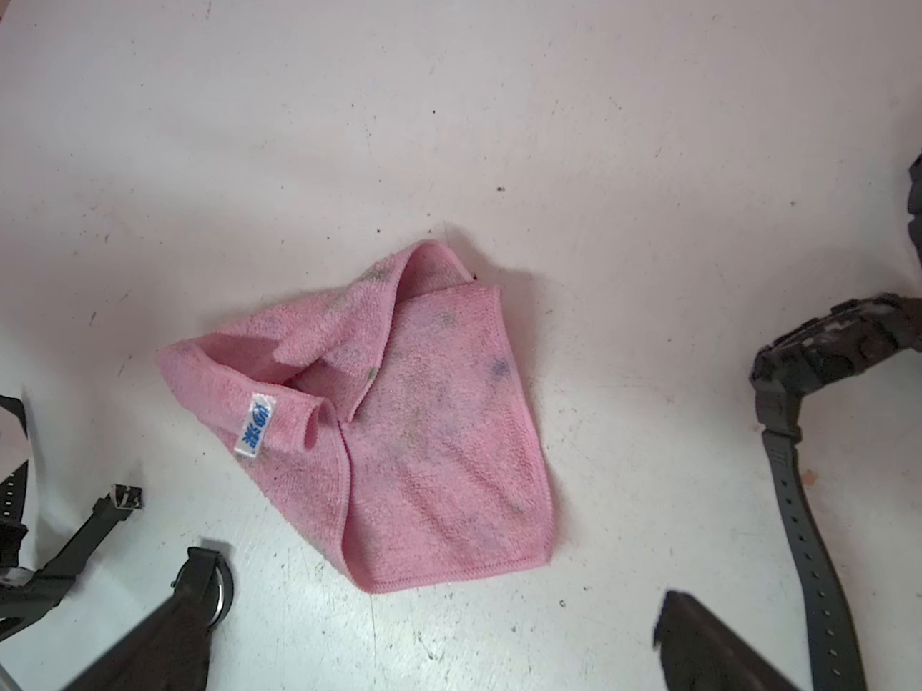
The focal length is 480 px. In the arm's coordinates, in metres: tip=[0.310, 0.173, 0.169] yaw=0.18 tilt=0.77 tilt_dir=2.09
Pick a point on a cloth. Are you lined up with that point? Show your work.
Cloth: pixel (411, 424)
Where the gripper would land if lowered vertically: (535, 538)
Gap right in the picture ~ -0.064 m
Gap up in the picture ~ 0.053 m
Picture right, in the arm's axes = (cos(yaw), sin(yaw)) = (cos(0.18), sin(0.18)) = (0.984, 0.179)
Picture up, in the arm's axes = (-sin(yaw), cos(yaw)) = (-0.179, 0.984)
Move = gap right * picture right + gap up * picture up = -0.064 * (0.984, 0.179) + 0.053 * (-0.179, 0.984) = (-0.072, 0.041) m
New position = tip + move = (0.310, 0.173) + (-0.072, 0.041) = (0.238, 0.214) m
Length of the move = sqrt((-0.072)**2 + 0.041**2) = 0.083 m
Lined up (within 0.02 m)? 0.083 >= 0.02, so no
